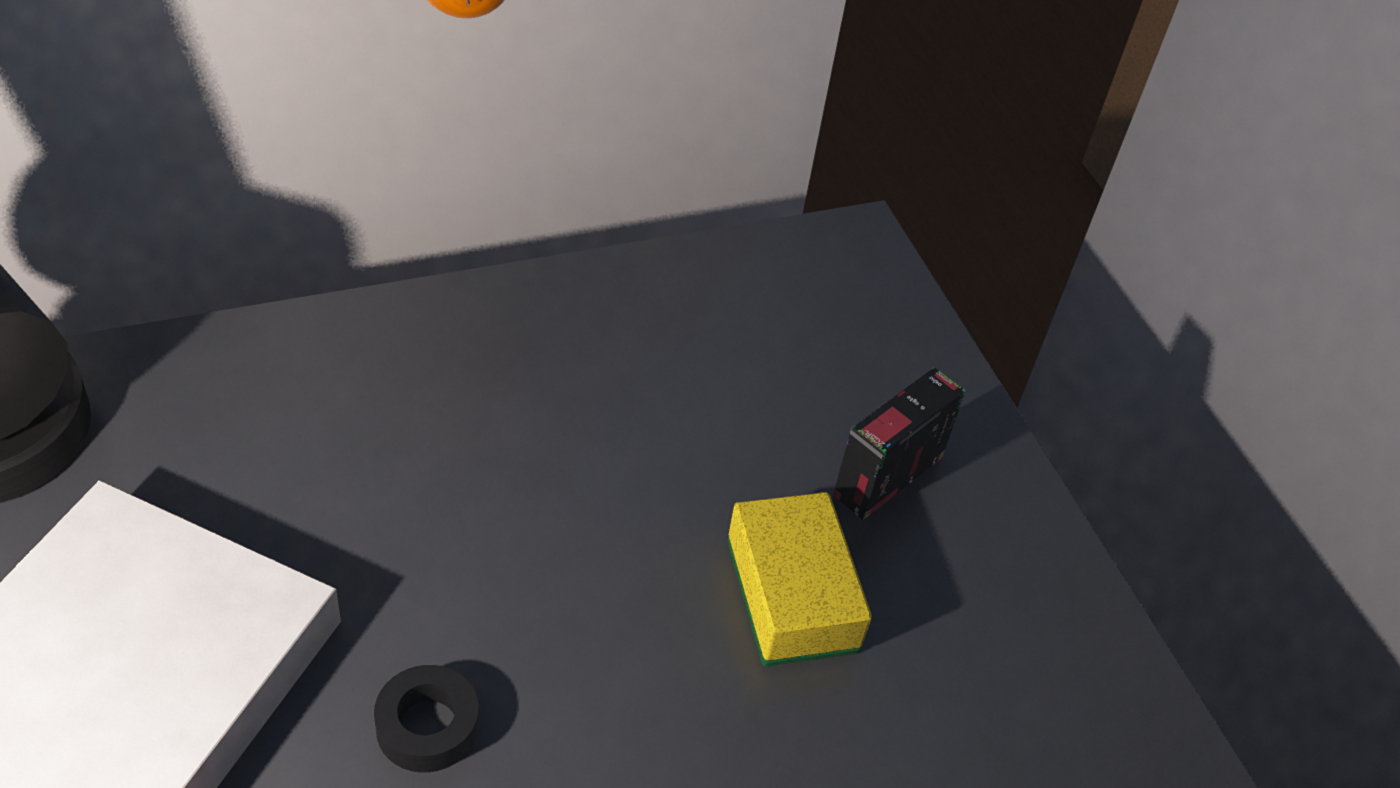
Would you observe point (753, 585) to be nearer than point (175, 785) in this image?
No

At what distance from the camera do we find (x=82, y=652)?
80.2cm

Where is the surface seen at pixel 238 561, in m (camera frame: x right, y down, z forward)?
(-0.266, 0.096, 0.851)

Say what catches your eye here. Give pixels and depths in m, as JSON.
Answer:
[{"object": "box", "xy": [898, 442], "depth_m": 0.918}]

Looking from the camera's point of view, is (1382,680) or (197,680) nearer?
(197,680)

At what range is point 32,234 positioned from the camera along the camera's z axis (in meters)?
1.103

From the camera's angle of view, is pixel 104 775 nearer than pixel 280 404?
Yes

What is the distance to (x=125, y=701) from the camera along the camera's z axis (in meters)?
0.786

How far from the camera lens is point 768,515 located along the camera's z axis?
907 mm

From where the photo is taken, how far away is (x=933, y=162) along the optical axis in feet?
7.170

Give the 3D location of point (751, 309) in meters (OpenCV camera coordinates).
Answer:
(0.038, -0.062, 1.081)

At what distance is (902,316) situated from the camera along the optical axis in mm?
1093

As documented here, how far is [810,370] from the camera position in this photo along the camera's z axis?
1047 millimetres

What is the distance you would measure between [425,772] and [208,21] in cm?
54.5

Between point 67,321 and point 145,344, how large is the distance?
0.714 ft

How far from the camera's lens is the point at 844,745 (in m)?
0.852

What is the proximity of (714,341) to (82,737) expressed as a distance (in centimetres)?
48.9

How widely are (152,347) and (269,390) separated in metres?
0.089
